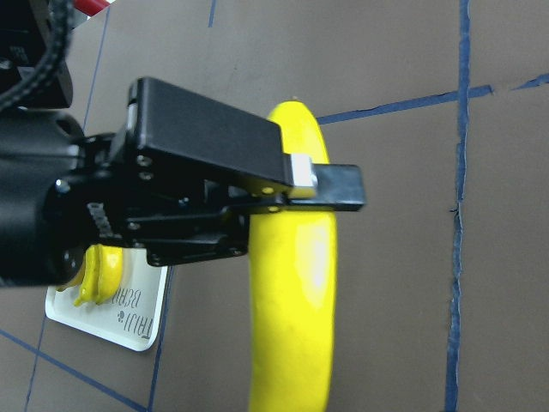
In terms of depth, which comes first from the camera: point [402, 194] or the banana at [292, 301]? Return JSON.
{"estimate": "banana at [292, 301]"}

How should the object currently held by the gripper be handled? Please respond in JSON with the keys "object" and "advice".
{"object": "yellow banana-like object", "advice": "Hold it with gentle, even pressure to avoid bruising or denting it, and lower it slowly before releasing."}

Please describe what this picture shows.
A black robotic gripper holds a yellow, banana-like object above a brown surface marked with blue tape, while a white tray containing further yellow items sits to the left.

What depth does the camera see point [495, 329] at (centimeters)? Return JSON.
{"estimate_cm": 31.7}

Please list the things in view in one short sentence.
In view are a black gripper, yellow banana-like objects, a white tray and blue tape on a brown surface.

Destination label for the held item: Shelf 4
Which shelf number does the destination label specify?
Shelf 4

